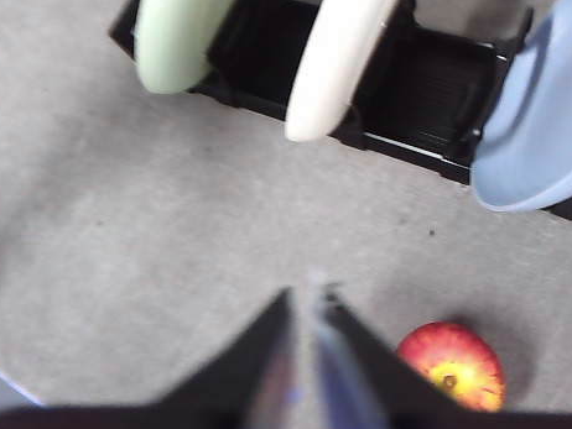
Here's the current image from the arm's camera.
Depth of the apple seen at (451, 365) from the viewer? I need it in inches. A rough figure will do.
13in
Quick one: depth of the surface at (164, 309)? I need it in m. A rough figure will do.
0.47m
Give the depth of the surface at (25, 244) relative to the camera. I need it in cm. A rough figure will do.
54cm
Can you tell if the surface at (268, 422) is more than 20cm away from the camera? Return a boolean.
false
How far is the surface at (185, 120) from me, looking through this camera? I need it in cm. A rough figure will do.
53cm
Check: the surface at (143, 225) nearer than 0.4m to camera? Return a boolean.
false
